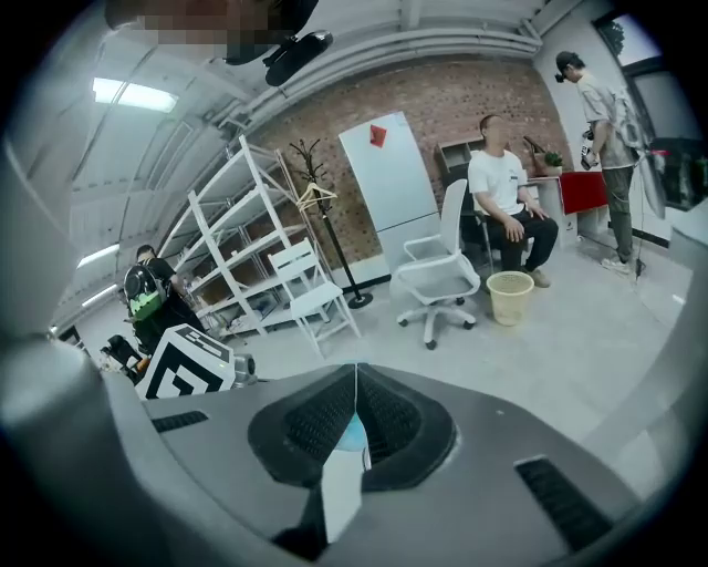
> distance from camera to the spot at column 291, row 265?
1342 mm, roughly.
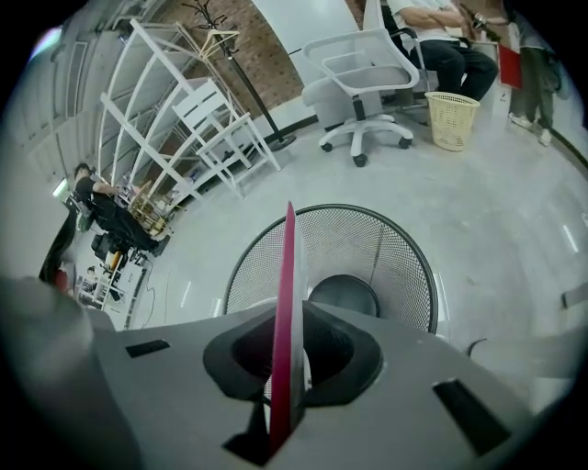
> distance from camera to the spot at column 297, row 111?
1260 mm, roughly.
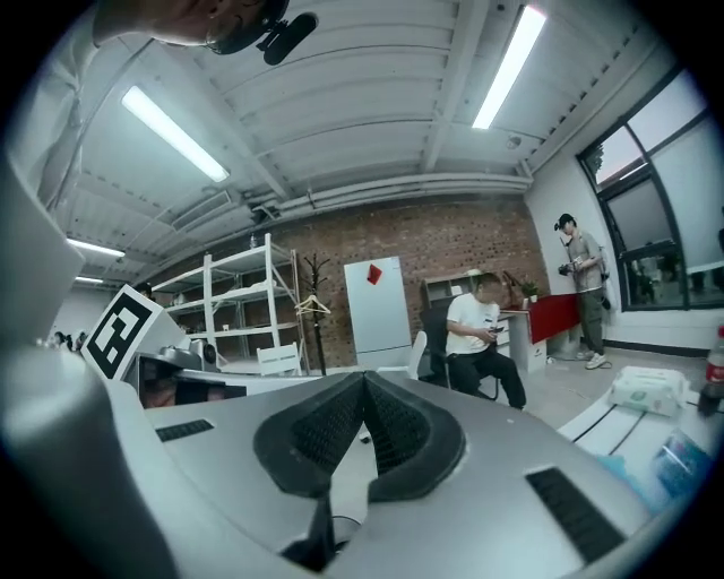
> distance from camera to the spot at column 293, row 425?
56 mm, roughly.
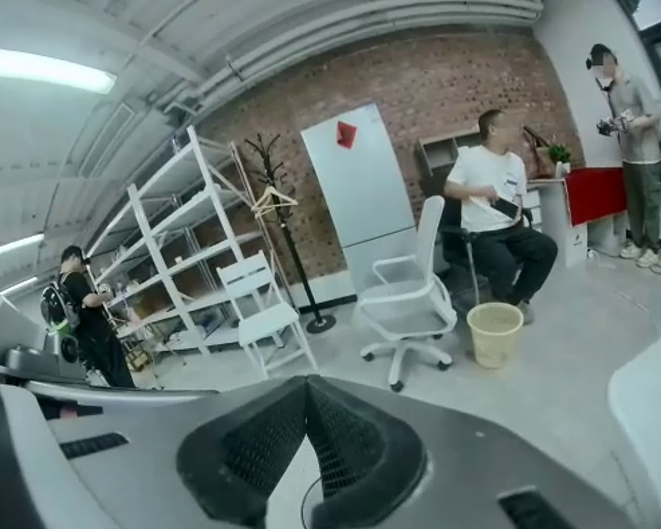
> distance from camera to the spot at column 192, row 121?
1701 mm, roughly.
